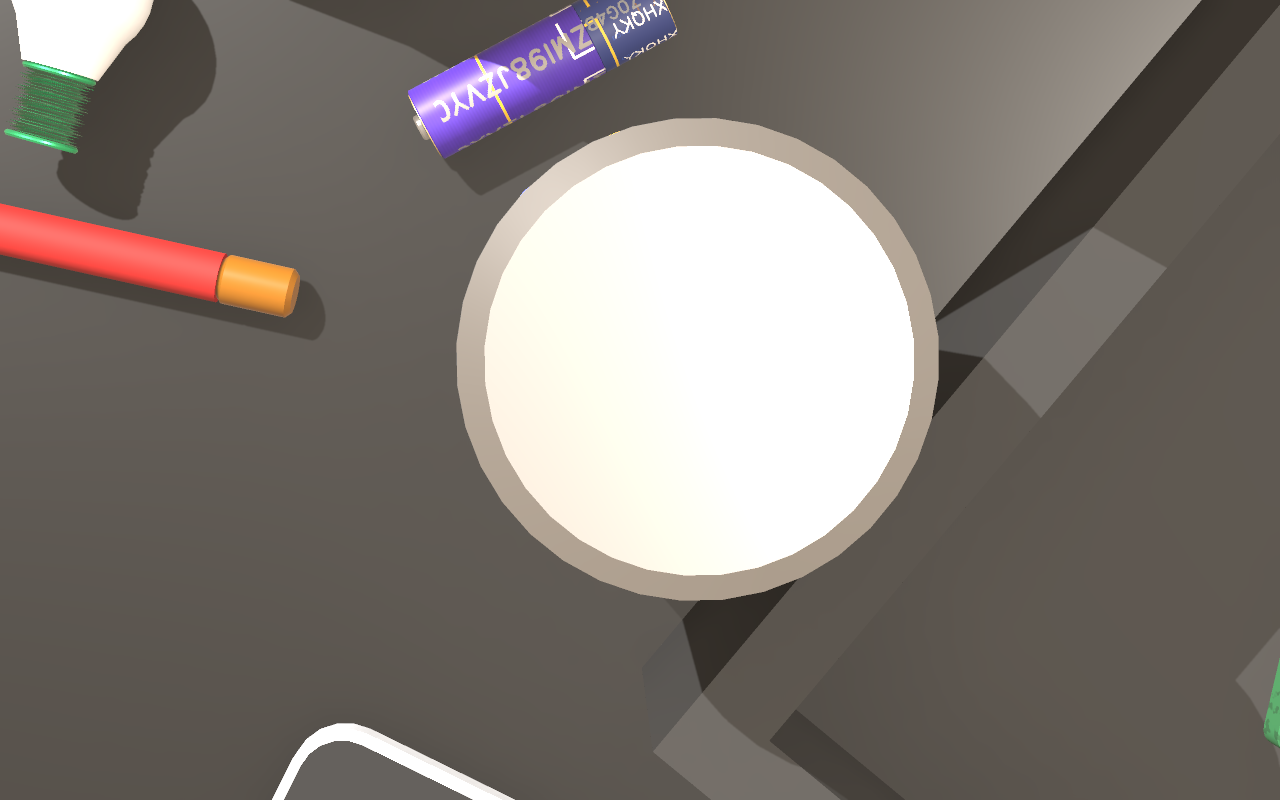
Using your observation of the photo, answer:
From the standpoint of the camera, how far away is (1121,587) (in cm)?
41.0

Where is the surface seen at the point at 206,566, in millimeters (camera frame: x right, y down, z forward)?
(-83, 32, 408)

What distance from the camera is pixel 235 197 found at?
40.5 cm

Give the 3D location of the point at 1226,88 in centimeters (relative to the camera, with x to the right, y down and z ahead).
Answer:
(9.2, -4.9, 33.3)

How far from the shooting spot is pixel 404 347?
0.41 meters

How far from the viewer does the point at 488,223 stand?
40.6 cm

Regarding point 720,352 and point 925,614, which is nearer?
point 720,352

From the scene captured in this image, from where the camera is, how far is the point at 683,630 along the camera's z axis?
15.74 inches

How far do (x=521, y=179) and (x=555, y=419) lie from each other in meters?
0.13

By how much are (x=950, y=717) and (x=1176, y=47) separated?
0.13 m

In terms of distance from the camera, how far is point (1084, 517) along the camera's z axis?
0.41 meters

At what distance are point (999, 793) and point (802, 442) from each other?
0.493 ft

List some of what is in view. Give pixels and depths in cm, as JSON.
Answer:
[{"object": "bulb", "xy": [67, 60], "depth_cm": 38.3}, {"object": "battery", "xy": [535, 68], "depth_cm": 39.1}]

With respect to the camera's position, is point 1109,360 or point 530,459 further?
point 1109,360

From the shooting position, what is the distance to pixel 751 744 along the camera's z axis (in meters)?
0.34

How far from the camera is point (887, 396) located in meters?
0.29

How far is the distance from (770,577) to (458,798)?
13.5 cm
